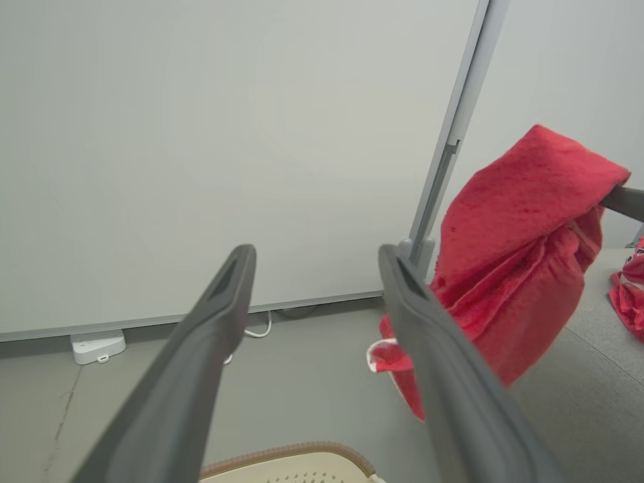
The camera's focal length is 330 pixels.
Q1. How far is the spot at pixel (340,127) located from the spot at pixel (24,347)?
A: 0.403 m
B: 0.204 m
C: 0.798 m
A1. C: 0.798 m

Q2. How far is the spot at pixel (507,219) located from the spot at pixel (521,263)?
A: 0.032 m
B: 0.055 m
C: 0.092 m
A2. A: 0.032 m

Q3. How far is the spot at pixel (298,294) located from the spot at pixel (185,98)?
A: 0.227 m
B: 0.497 m
A3. B: 0.497 m

Q4. Tell me the distance from the viewpoint to the spot at pixel (507,219).
A: 0.225 m
B: 0.487 m
C: 1.055 m
D: 0.104 m
A4. A: 0.225 m

Q5. Depth of the spot at pixel (258,142) minus depth of the spot at pixel (521,263)?
A: 0.379 m
B: 0.054 m
C: 0.103 m
D: 0.198 m
A5. A: 0.379 m

Q6. Say the depth of the spot at pixel (340,127).
A: 0.650 m
B: 0.318 m
A6. A: 0.650 m

